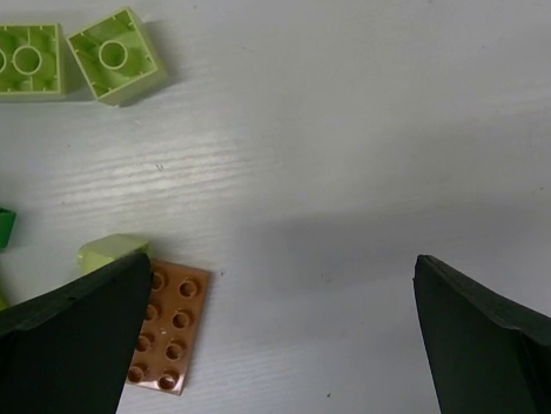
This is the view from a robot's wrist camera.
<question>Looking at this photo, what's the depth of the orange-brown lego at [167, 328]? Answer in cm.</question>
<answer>23.1</answer>
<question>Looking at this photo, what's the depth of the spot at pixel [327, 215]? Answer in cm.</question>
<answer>23.2</answer>
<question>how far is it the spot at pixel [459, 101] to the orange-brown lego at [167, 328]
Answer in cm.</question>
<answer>18.4</answer>
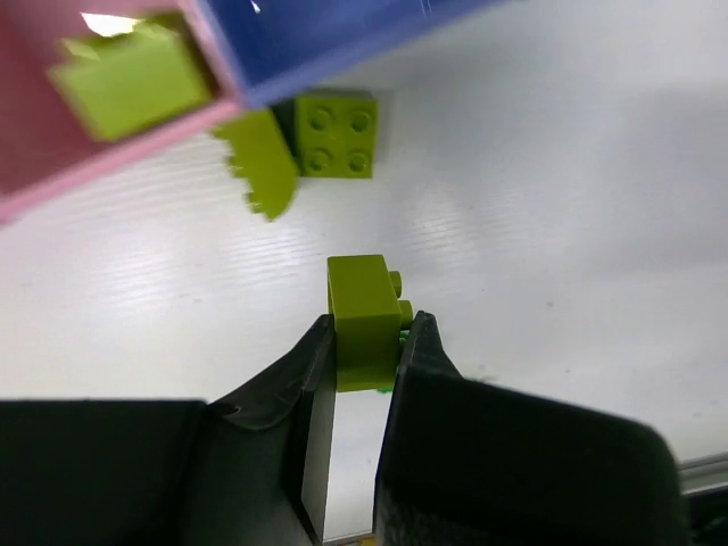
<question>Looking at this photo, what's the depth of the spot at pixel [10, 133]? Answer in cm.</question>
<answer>13.2</answer>
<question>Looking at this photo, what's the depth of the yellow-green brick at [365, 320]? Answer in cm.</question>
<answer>12.2</answer>
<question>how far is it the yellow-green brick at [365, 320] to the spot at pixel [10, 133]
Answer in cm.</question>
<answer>12.0</answer>
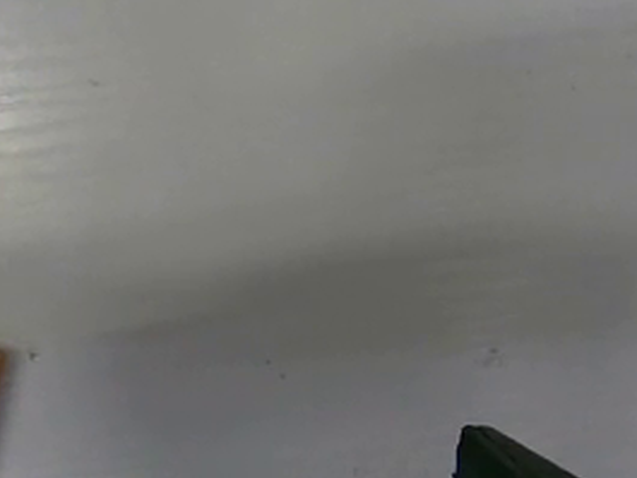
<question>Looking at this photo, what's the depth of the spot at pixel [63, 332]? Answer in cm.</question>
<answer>19.6</answer>
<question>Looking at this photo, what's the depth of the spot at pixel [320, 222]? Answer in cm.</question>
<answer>20.3</answer>
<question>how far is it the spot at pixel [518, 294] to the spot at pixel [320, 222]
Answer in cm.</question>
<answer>4.7</answer>
